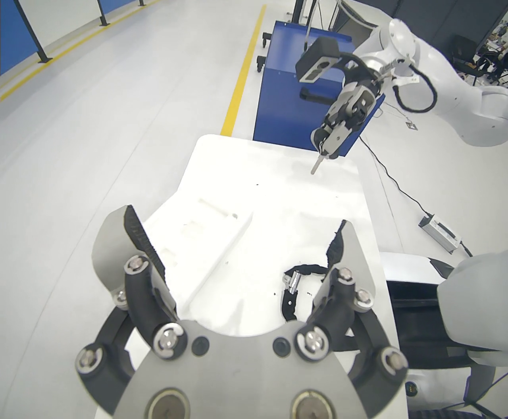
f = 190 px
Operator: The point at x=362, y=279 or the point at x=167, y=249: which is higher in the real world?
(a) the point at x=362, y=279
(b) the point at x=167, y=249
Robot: (a) the point at x=362, y=279
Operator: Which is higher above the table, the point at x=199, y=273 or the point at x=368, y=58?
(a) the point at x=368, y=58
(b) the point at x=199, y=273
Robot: (a) the point at x=368, y=58
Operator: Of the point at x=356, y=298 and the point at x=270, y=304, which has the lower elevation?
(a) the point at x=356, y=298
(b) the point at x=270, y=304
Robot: (b) the point at x=270, y=304
